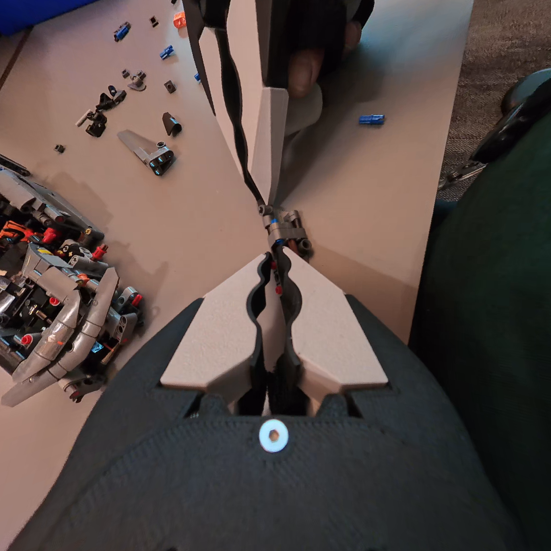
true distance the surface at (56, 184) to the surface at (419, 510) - 362 millimetres
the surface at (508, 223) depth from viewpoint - 89 millimetres
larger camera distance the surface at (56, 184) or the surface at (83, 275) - the surface at (56, 184)
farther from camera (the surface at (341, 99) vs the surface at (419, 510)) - the surface at (341, 99)
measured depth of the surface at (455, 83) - 150 millimetres
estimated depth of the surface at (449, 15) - 161 millimetres
